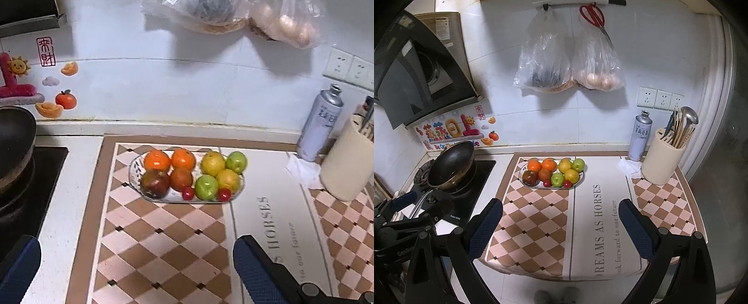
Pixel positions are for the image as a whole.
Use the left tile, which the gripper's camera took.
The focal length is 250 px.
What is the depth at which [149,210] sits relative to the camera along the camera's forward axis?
21.16 inches

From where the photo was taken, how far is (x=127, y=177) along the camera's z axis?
0.59 metres

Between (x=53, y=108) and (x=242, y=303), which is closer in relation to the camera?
(x=242, y=303)

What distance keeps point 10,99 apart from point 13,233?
395 mm

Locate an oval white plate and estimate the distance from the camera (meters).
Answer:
[136,166], 0.596 meters

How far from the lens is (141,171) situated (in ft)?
1.96

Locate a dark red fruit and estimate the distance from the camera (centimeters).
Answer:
[155, 183], 51.5 centimeters

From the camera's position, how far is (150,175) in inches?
20.58

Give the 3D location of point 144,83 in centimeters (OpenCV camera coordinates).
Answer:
(-10.3, -17.3, 61.3)

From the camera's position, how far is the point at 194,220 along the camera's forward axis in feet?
1.75

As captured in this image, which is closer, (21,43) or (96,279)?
(96,279)

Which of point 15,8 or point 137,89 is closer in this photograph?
point 15,8

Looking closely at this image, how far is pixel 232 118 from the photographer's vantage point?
71.4cm

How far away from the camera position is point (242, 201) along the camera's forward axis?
0.59 meters

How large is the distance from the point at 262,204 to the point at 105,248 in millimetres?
380

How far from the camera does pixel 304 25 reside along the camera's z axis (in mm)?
426

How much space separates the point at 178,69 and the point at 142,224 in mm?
375

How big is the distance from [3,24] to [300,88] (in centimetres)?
75.5

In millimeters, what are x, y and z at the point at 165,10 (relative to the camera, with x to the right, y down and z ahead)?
(-32, -287, 452)
